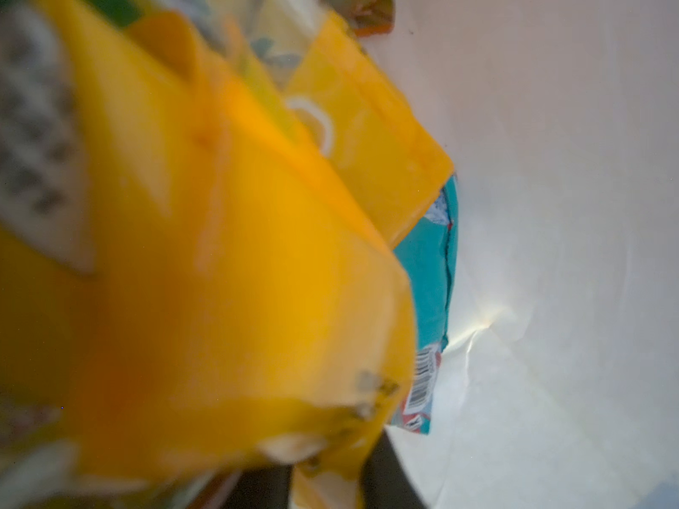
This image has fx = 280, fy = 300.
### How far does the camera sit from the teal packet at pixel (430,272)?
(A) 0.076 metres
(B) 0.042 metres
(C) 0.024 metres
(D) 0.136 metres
D

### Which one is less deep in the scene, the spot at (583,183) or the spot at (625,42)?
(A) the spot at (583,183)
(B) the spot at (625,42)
B

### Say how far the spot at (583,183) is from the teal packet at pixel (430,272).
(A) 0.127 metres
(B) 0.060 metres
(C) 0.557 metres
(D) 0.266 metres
B

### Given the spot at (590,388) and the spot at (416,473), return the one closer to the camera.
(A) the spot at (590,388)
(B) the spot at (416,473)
A

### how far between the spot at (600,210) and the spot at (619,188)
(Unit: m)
0.010 metres

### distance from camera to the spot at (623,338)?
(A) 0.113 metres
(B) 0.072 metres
A

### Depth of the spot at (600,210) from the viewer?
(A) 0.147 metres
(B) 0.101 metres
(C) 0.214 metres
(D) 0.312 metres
B

